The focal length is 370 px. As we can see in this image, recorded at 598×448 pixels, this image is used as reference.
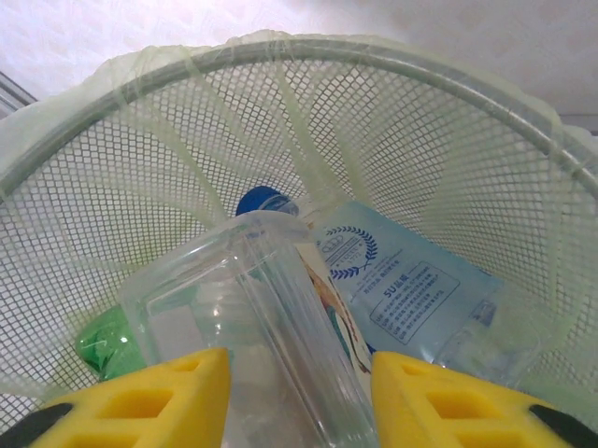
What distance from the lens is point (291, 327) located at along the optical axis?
133 millimetres

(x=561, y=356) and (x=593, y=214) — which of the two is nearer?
(x=593, y=214)

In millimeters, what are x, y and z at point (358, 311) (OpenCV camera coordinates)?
(23, 32, 140)

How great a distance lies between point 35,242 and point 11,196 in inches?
0.97

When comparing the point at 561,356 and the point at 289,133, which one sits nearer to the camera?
the point at 561,356

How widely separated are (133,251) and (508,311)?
0.193 meters

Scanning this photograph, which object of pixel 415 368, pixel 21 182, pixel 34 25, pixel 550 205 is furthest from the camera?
pixel 34 25

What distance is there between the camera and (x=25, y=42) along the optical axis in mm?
494

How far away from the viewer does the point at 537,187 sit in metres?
0.106

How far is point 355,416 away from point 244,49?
0.472 ft

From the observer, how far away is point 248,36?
148mm

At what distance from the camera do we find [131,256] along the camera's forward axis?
0.216 m

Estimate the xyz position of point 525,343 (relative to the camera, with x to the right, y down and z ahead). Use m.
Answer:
(0.079, 0.040, 0.127)

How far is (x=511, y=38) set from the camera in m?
0.337

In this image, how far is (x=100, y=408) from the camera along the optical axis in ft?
0.206

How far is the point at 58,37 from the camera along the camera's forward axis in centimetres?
46.9
